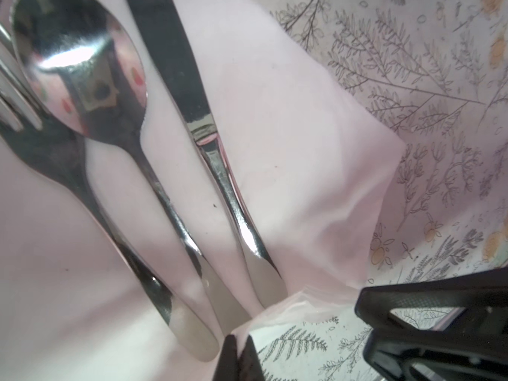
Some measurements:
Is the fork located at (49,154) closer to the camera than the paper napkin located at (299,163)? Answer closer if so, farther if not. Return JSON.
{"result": "closer"}
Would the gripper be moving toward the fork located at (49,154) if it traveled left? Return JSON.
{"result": true}
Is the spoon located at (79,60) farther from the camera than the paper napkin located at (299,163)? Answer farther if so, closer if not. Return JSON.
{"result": "closer"}
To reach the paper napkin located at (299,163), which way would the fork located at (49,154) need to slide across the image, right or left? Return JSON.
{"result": "right"}
